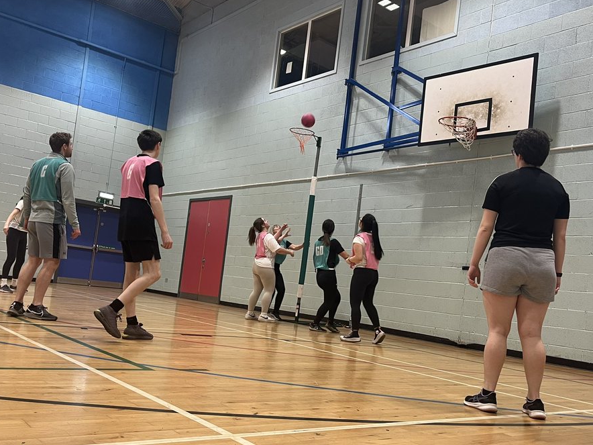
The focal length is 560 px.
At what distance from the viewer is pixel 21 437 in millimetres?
1855

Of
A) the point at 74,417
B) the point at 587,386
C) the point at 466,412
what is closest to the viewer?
the point at 74,417

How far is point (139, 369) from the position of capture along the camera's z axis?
3.31 metres

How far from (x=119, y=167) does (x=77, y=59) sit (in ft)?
9.02

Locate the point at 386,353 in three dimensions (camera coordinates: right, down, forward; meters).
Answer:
(0.96, 1.39, 5.87)

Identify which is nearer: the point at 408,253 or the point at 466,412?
the point at 466,412

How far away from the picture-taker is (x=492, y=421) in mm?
2828

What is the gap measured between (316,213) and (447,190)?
2949mm

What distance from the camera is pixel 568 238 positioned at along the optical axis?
6.95 m

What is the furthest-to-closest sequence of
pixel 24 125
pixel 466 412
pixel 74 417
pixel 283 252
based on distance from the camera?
pixel 24 125, pixel 283 252, pixel 466 412, pixel 74 417

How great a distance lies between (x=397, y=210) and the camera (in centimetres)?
906

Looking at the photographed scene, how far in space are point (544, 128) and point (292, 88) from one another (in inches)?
223

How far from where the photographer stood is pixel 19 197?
1345cm

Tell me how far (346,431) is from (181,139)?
13.5 meters

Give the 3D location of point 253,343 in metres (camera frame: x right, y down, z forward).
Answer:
(-0.41, 1.16, 5.39)

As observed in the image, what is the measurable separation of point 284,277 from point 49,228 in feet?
20.7

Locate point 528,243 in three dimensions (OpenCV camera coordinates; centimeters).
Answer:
(127, 12, 303)

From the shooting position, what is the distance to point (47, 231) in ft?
17.0

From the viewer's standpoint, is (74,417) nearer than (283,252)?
Yes

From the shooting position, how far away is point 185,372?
3372 millimetres

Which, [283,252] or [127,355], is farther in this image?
[283,252]

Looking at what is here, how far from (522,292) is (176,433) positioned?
2.00 meters

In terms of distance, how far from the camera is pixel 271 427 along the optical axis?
7.44 feet
